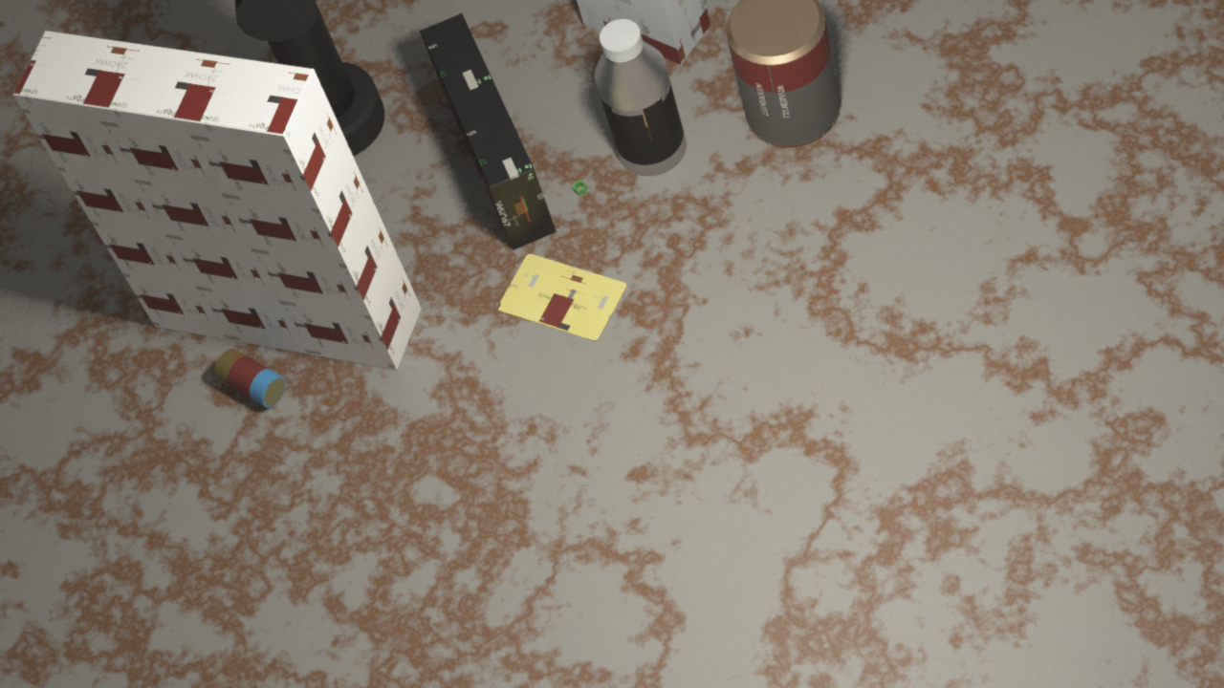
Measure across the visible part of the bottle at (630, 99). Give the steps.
Real size ≈ 5.3 cm
Edges: (604, 107), (672, 87)
Size in the image = √((672 - 604)² + (107 - 87)²) = 71 px
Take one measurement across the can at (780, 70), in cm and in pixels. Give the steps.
Real size ≈ 7.2 cm
Edges: (736, 78), (832, 61)
Size in the image = √((832 - 736)² + (78 - 61)²) = 97 px
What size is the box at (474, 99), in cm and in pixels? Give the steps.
Real size ≈ 18.7 cm
Edges: (440, 22), (537, 239)
Size in the image = √((537 - 440)² + (239 - 22)²) = 238 px
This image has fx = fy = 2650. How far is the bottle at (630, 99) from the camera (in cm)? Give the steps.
Distance from the camera = focal length × real size / size in the image = 2650 × 5.3 / 71 = 197.8 cm
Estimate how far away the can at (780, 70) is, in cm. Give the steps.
Distance from the camera = focal length × real size / size in the image = 2650 × 7.2 / 97 = 196.7 cm
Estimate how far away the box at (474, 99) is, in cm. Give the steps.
Distance from the camera = focal length × real size / size in the image = 2650 × 18.7 / 238 = 208.2 cm
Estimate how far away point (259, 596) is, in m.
1.91
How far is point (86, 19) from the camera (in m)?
2.24
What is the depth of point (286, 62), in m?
2.02
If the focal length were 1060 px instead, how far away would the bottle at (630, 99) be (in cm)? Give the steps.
Distance from the camera = focal length × real size / size in the image = 1060 × 5.3 / 71 = 79.1 cm
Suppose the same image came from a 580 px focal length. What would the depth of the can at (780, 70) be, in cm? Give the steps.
Distance from the camera = focal length × real size / size in the image = 580 × 7.2 / 97 = 43.1 cm
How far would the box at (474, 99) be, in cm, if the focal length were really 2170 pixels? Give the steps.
Distance from the camera = focal length × real size / size in the image = 2170 × 18.7 / 238 = 170.5 cm
